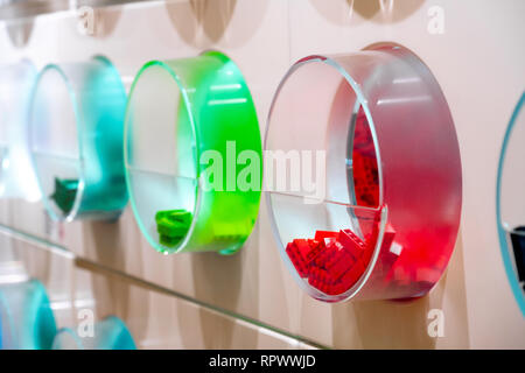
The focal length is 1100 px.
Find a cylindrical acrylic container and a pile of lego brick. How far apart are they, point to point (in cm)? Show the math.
Cylindrical acrylic container: at (363, 174), depth ≈ 146.4 cm
Pile of lego brick: at (331, 259), depth ≈ 135.6 cm
Offset in the image plane ≈ 11.6 cm
Depth offset = 146.4 - 135.6 = 10.8 cm
Straight-line distance = √(offset in the image plane² + depth offset²) = √(11.6² + 10.8²) = 15.8 cm
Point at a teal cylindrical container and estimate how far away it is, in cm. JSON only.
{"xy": [79, 140], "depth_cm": 194.8}
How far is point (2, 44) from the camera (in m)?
2.689
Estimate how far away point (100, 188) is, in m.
1.989
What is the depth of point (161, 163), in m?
1.744
